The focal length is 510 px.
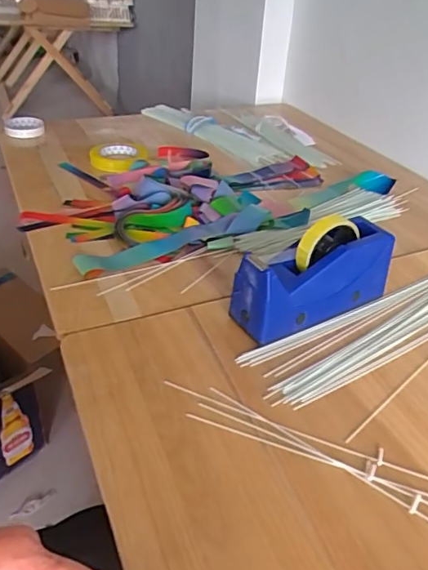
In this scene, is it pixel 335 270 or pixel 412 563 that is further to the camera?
pixel 335 270

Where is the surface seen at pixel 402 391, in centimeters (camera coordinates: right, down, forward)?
(19.7, 11.1, 53.2)

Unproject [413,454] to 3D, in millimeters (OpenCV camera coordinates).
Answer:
(184, 156, 470)

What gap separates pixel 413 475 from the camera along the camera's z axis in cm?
45.3

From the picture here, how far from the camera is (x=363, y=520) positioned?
16.49 inches

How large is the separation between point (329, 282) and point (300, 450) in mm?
202

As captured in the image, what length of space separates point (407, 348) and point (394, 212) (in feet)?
1.208

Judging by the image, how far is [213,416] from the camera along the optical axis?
500mm

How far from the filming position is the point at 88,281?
67.7 centimetres

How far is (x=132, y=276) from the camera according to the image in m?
0.688

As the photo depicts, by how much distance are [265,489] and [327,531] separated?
59 mm

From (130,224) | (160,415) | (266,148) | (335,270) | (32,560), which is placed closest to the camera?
(32,560)

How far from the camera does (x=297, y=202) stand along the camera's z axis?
35.74 inches

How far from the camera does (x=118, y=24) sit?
207.4 centimetres

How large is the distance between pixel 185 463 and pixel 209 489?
0.033 m

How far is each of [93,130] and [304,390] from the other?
2.737ft

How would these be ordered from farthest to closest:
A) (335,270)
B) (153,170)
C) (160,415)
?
(153,170)
(335,270)
(160,415)

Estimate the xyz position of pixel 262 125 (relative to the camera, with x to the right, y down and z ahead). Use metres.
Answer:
(0.113, -0.372, 1.171)

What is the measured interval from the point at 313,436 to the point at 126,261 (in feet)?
1.190

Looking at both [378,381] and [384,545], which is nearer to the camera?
[384,545]

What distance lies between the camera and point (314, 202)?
0.920m

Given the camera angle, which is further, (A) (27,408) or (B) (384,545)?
(A) (27,408)

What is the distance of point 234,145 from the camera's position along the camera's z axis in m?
1.088
